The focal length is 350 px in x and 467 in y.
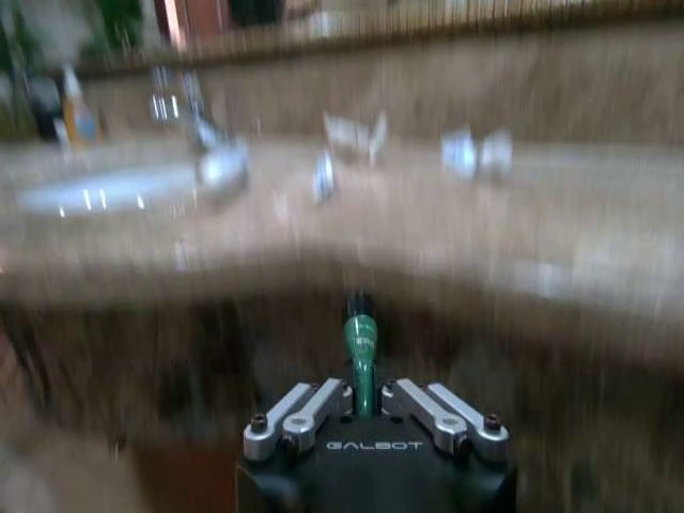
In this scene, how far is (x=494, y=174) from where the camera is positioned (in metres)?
0.47

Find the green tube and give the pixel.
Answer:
[360, 358]
